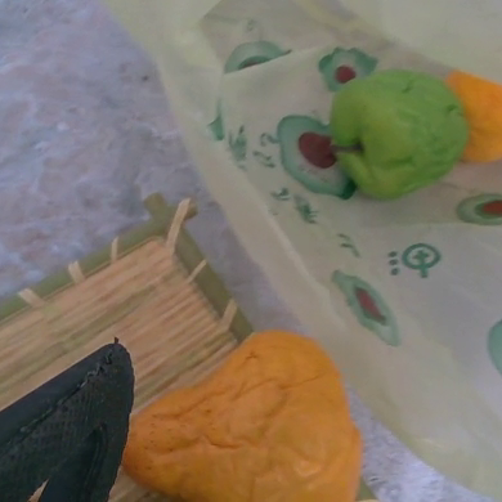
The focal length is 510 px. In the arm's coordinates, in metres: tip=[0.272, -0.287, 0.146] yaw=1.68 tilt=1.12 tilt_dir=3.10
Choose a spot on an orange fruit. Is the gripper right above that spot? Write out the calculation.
Orange fruit: pixel (246, 417)
Where the gripper would land: (270, 434)
Gap right in the picture ~ -0.008 m
Gap up in the picture ~ 0.005 m
Picture right, in the arm's axes = (cos(yaw), sin(yaw)) = (cos(1.68), sin(1.68)) = (-0.109, 0.994)
Picture up, in the arm's axes = (-sin(yaw), cos(yaw)) = (-0.994, -0.109)
Move = gap right * picture right + gap up * picture up = -0.008 * (-0.109, 0.994) + 0.005 * (-0.994, -0.109) = (-0.004, -0.008) m
Goal = tip + move = (0.272, -0.287) + (-0.004, -0.008) = (0.268, -0.295) m
Length of the move = sqrt((-0.004)**2 + (-0.008)**2) = 0.009 m
Lined up (within 0.02 m)? 0.009 < 0.02, so yes
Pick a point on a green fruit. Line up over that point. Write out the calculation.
Green fruit: pixel (397, 133)
Where the gripper would land: (270, 434)
Gap right in the picture ~ 0.058 m
Gap up in the picture ~ 0.144 m
Picture right, in the arm's axes = (cos(yaw), sin(yaw)) = (cos(1.68), sin(1.68)) = (-0.109, 0.994)
Picture up, in the arm's axes = (-sin(yaw), cos(yaw)) = (-0.994, -0.109)
Move = gap right * picture right + gap up * picture up = 0.058 * (-0.109, 0.994) + 0.144 * (-0.994, -0.109) = (-0.149, 0.042) m
Goal = tip + move = (0.272, -0.287) + (-0.149, 0.042) = (0.123, -0.245) m
Length of the move = sqrt((-0.149)**2 + 0.042**2) = 0.155 m
Lined up before moving (within 0.02 m)? 0.155 >= 0.02, so no
